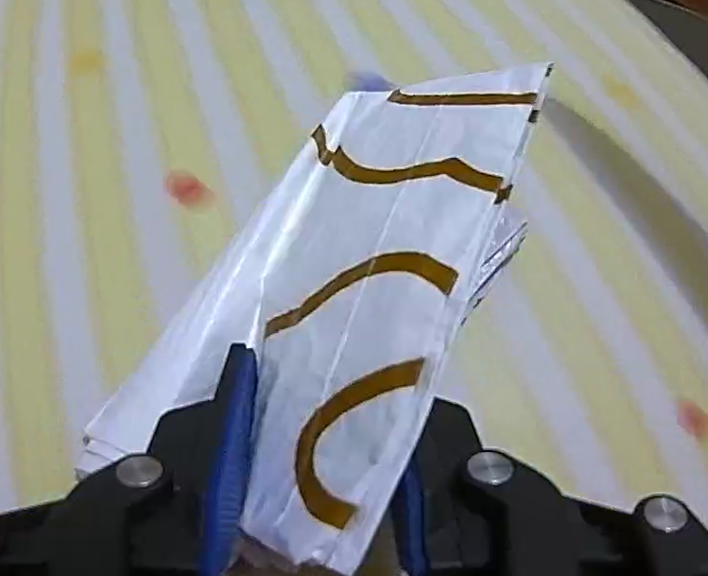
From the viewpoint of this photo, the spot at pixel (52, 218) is 149 mm away.
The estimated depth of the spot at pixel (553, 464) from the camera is 131 mm.
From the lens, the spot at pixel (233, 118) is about 173 mm away.
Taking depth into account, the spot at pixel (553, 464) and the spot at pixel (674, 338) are 56 mm apart.
